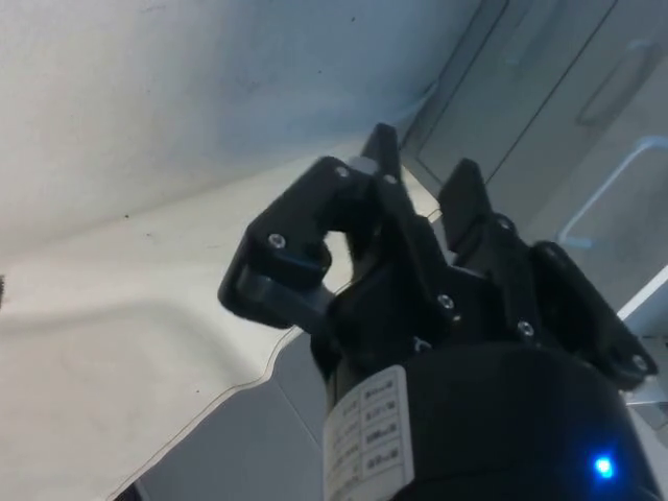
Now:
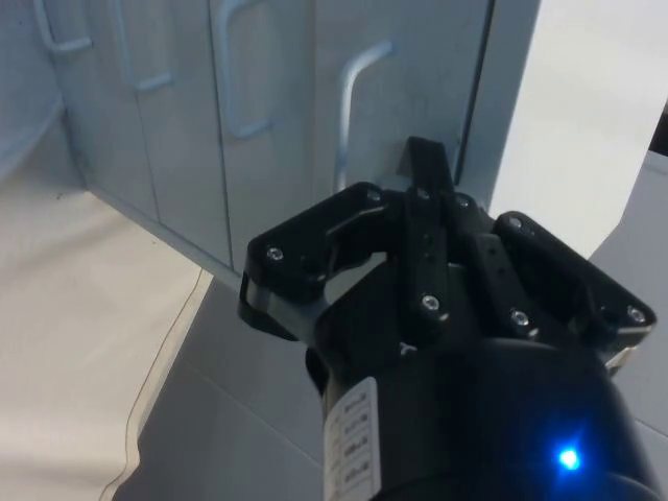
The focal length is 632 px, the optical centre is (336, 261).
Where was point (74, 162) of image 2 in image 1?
[407, 131]
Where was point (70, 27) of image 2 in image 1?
[506, 45]
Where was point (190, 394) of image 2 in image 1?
hidden
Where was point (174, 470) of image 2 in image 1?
hidden
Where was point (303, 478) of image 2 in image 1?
[296, 451]
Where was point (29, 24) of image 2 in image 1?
[466, 25]
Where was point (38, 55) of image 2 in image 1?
[452, 48]
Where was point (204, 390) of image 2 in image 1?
hidden
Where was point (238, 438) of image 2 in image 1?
[247, 392]
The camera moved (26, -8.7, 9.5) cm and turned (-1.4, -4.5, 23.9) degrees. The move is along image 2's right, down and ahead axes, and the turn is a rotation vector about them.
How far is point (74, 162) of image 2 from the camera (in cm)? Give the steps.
In image 1: (407, 131)
Lens distortion: small
With the camera's turn undone = (407, 131) rotated by (1.4, 4.5, -23.9) degrees = (394, 86)
Parallax in x = 394 - 74 = 320 px
Pixels from centre = 394 - 336 = 58 px
Depth = (focal length · move right - pixels from centre · move ahead) / parallax = (632 · 26 - 58 · 9.5) / 320 = (16432 - 551) / 320 = 15881 / 320 = 49.6 cm
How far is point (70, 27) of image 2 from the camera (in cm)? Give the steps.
In image 1: (506, 45)
Lens distortion: small
With the camera's turn undone = (506, 45) rotated by (1.4, 4.5, -23.9) degrees = (451, -39)
Parallax in x = 451 - 70 = 381 px
Pixels from centre = 451 - 336 = 115 px
Depth = (focal length · move right - pixels from centre · move ahead) / parallax = (632 · 26 - 115 · 9.5) / 381 = (16432 - 1092.5) / 381 = 15339.5 / 381 = 40.3 cm
